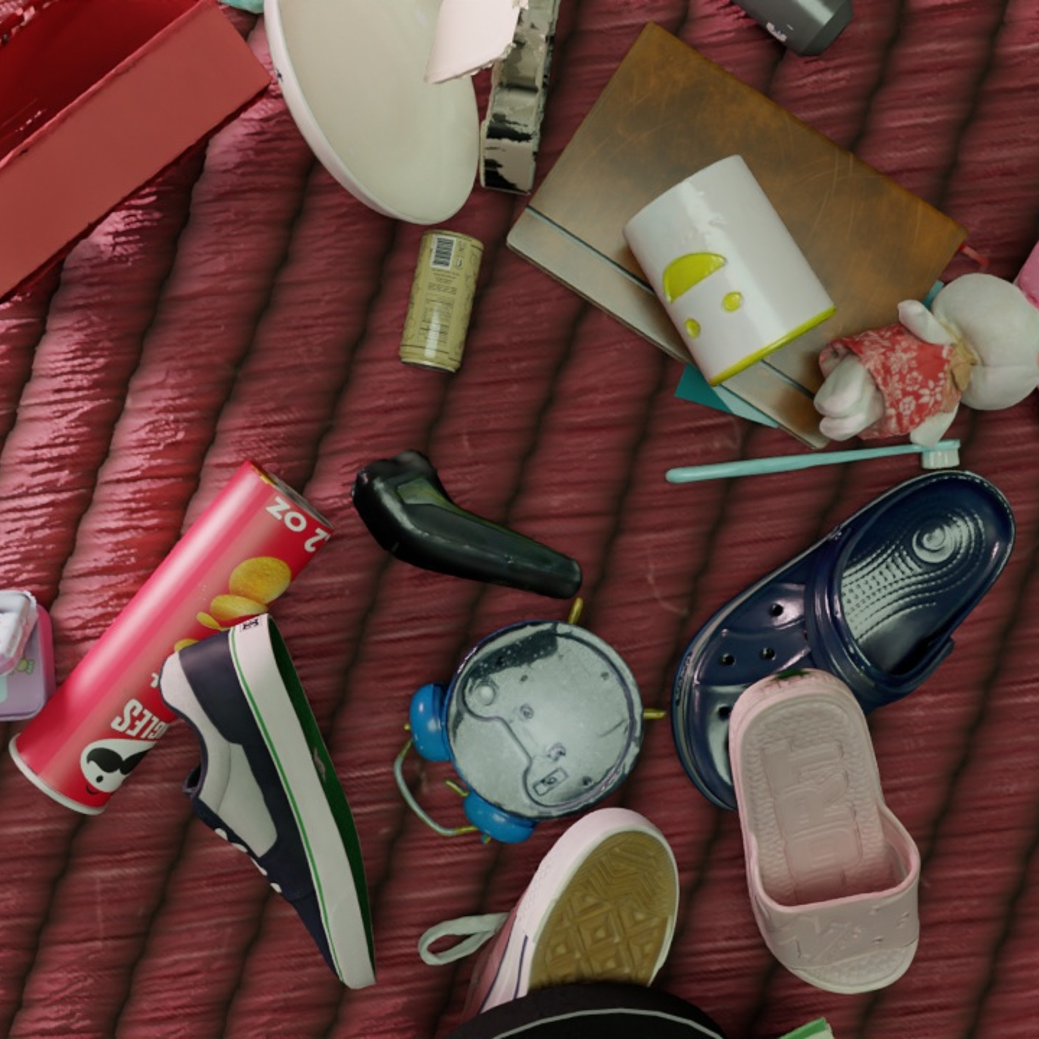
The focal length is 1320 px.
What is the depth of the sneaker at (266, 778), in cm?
77.0
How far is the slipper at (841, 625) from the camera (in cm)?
77.5
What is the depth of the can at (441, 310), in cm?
80.1
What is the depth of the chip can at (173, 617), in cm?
79.0
